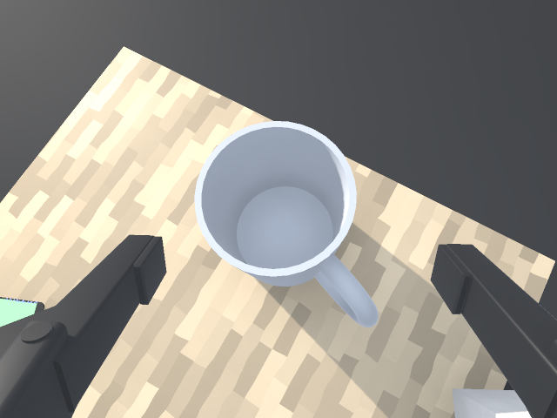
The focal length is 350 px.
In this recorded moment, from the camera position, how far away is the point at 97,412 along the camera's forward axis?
211 mm

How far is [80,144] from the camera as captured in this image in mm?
261

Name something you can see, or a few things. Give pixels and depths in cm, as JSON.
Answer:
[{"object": "mug", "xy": [283, 210], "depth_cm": 23.2}]

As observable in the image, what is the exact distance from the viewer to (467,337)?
0.682ft

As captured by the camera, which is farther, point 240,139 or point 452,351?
point 452,351

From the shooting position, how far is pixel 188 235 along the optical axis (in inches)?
9.31

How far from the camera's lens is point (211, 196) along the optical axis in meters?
0.17

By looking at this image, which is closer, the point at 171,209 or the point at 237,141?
the point at 237,141

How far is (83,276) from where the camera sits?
0.768 feet

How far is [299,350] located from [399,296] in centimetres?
7.0

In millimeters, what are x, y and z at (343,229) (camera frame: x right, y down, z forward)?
(27, 8, 143)

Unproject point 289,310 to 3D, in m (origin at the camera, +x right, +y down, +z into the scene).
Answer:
(0.007, 0.064, 0.219)

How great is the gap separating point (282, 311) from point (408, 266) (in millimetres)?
85

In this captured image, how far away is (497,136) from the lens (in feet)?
0.79

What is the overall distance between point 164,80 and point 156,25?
54mm

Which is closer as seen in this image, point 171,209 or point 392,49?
point 171,209

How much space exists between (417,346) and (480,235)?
0.08 m

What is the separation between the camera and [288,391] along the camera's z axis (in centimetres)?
20.7
